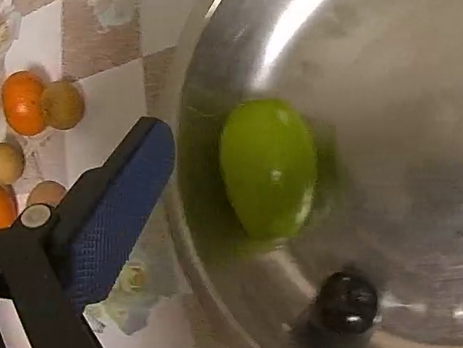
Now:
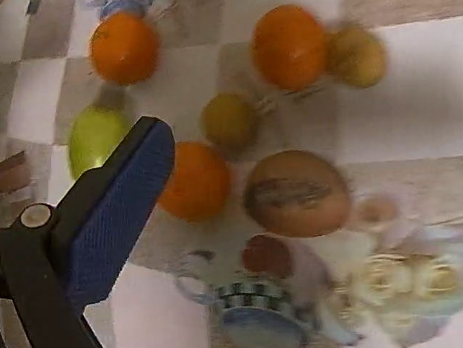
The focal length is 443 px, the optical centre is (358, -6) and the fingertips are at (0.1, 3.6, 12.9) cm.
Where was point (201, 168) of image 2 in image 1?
out of view
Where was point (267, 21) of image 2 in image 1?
[4, 86]
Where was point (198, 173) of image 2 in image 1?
out of view
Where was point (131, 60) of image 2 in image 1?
out of view
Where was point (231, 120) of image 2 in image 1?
[5, 163]
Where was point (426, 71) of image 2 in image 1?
[107, 110]
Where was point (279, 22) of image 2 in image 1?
[8, 86]
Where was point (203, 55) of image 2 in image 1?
out of view
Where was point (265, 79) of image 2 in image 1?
[14, 130]
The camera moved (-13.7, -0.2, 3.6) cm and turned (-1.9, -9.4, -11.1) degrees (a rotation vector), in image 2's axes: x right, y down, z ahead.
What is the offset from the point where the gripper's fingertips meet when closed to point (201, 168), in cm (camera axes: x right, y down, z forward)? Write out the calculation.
Match in image 1: out of view, so can't triangulate
Depth by eye ≈ 17.0 cm
Right of the camera ≈ -6.7 cm
Down from the camera ≈ 7.4 cm
Offset = (right, down, depth) − fingertips = (-6.7, 7.4, 17.0) − (0.1, 3.6, 12.9) = (-6.8, 3.8, 4.1) cm
Would closing now pinch that exact spot? no
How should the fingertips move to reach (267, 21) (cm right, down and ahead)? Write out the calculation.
Match in image 1: (4, 86)
Lens distortion: too large to triangulate
Depth by eye ≈ 18.7 cm
Right of the camera = (x − centre x) × depth ÷ focal length = (267 − 358) × 18.7 ÷ 443 = -3.8 cm
Down from the camera = (y − centre y) × depth ÷ focal length = (21 − (-6)) × 18.7 ÷ 443 = 1.1 cm
Offset = (right, down, depth) − fingertips = (-3.8, 1.1, 18.7) − (0.1, 3.6, 12.9) = (-3.9, -2.5, 5.8) cm
Would closing now pinch that exact spot? no
